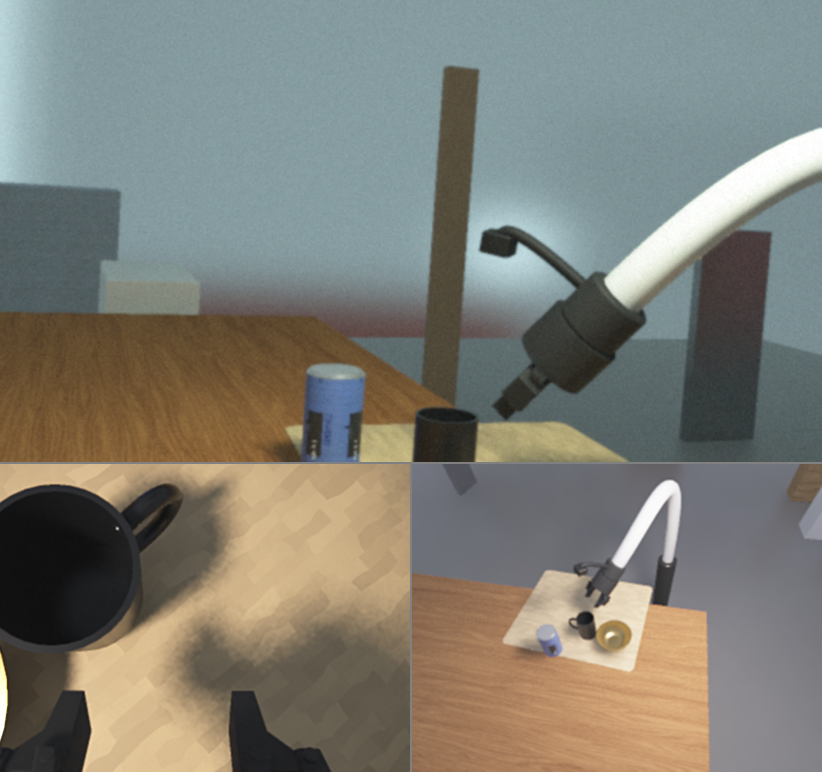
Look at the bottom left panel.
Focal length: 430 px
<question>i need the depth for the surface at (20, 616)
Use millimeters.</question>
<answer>209mm</answer>
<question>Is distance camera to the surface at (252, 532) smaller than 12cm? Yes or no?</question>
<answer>no</answer>
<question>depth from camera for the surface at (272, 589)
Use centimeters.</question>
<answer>27.4cm</answer>
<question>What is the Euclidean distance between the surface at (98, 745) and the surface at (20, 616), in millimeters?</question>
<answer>92mm</answer>
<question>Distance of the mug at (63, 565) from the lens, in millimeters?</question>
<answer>254mm</answer>
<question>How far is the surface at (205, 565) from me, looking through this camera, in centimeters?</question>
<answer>26.9cm</answer>
